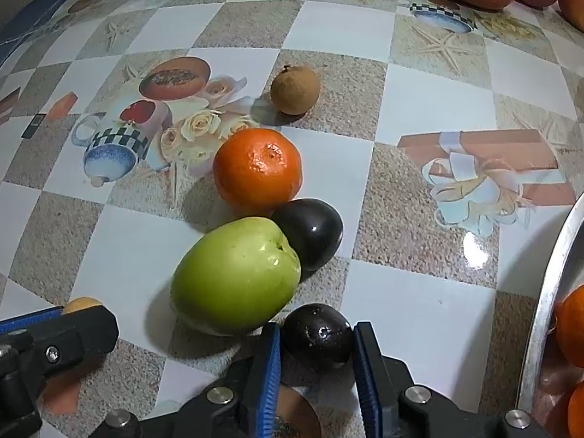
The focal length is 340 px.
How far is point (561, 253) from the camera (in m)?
0.102
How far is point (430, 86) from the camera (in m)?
0.169
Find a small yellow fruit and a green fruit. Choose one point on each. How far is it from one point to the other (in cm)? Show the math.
Small yellow fruit: at (295, 89), depth ≈ 14.6 cm
Green fruit: at (237, 276), depth ≈ 10.2 cm
Offset in the image plane ≈ 8.5 cm
Depth offset = 14.6 − 10.2 = 4.4 cm
Distance = √(offset in the image plane² + depth offset²) = √(8.5² + 4.4²) = 9.6 cm
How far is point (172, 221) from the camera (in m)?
0.150
